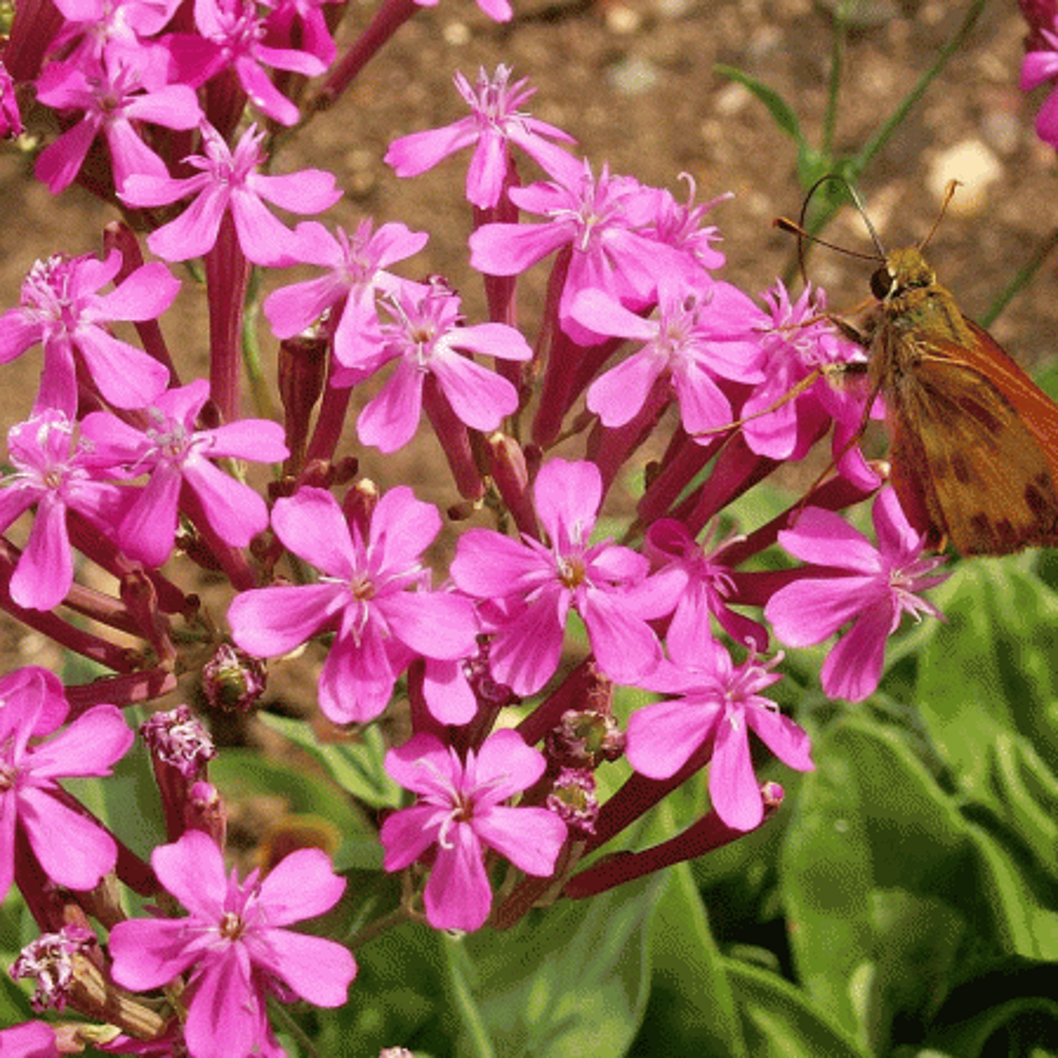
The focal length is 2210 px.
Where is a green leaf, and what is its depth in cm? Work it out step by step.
Pixel: (875, 882)
Opposite edges: (863, 719), (884, 1049)
Apparent size = √((884 − 863)² + (1049 − 719)²) = 331 px
Real size ≈ 2.8 cm
Depth = focal length × real size / apparent size = 2210 × 2.8 / 331 = 18.7 cm
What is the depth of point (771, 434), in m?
0.151
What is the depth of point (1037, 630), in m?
0.203
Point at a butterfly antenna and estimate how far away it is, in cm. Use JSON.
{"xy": [821, 241], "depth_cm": 17.0}
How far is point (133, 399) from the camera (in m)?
0.148
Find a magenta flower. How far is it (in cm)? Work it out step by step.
Pixel: (364, 606)
Opposite edges: (274, 510), (467, 719)
Apparent size = √((467 − 274)² + (719 − 510)²) = 284 px
Real size ≈ 1.8 cm
Depth = focal length × real size / apparent size = 2210 × 1.8 / 284 = 14.0 cm
